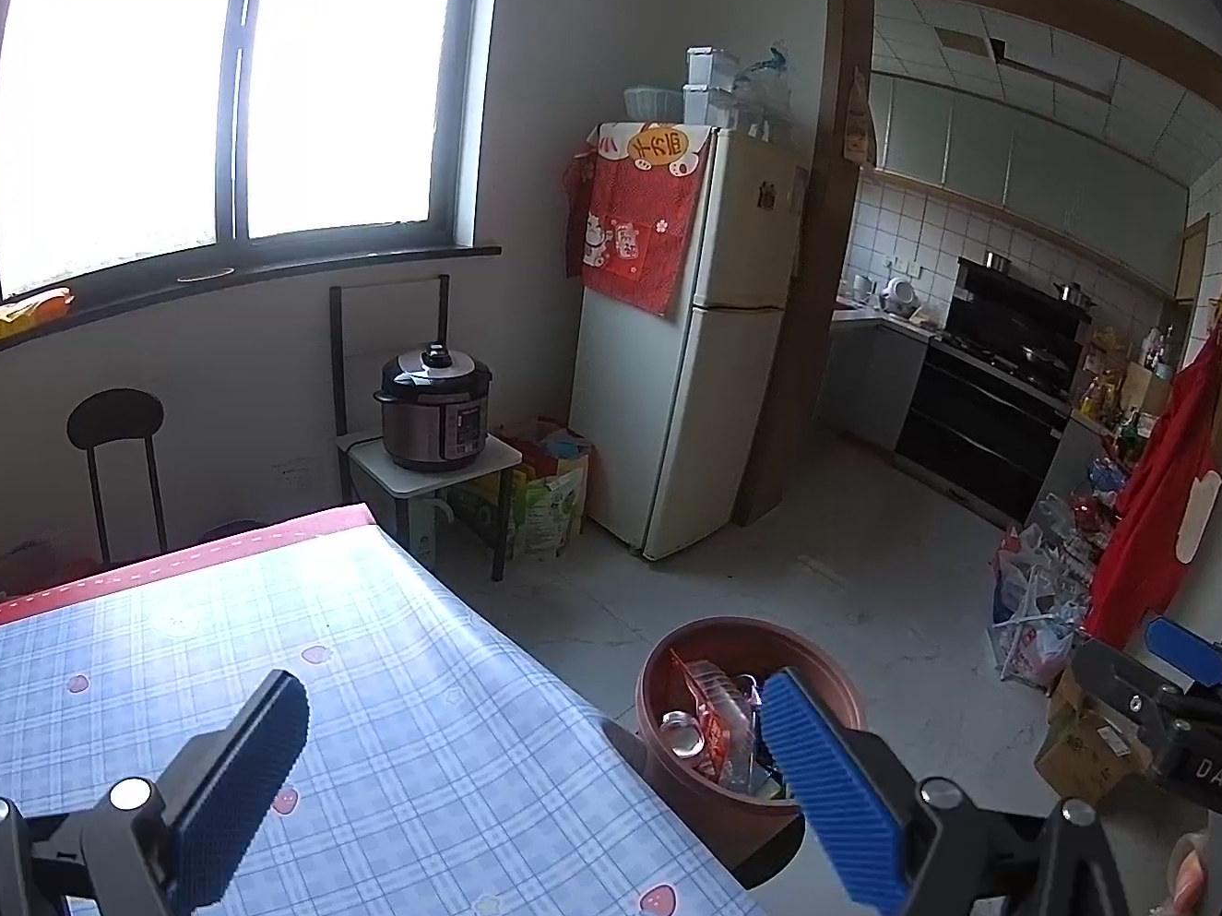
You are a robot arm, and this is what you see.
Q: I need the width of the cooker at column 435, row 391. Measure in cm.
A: 26.7 cm
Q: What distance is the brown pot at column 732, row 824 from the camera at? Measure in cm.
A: 46.7 cm
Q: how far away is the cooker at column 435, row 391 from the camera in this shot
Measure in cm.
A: 128.8 cm
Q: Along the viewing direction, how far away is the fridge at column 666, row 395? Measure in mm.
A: 1610 mm
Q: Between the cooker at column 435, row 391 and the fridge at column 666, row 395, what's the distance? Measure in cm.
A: 69.7 cm
